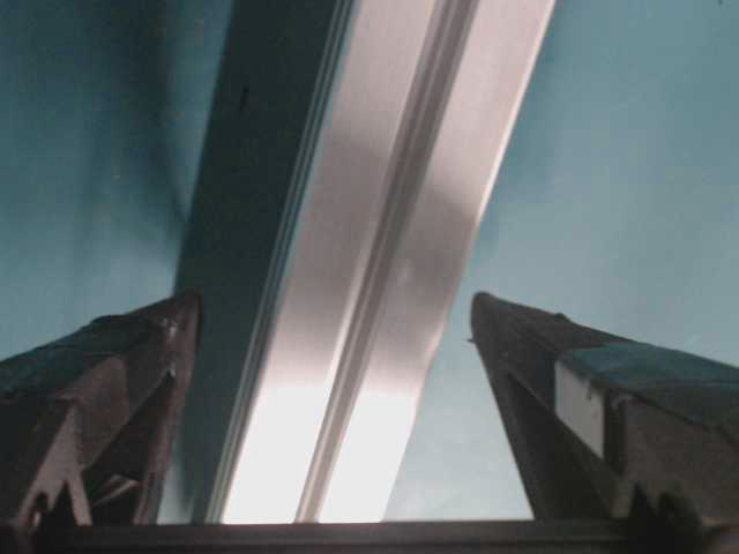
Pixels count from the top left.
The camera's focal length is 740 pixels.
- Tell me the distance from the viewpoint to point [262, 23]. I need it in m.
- 0.158m
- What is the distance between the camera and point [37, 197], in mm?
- 175mm
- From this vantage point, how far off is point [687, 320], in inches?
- 7.9in
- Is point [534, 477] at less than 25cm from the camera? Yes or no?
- yes
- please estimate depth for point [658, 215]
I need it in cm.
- 19.1cm
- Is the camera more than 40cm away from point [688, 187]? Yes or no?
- no
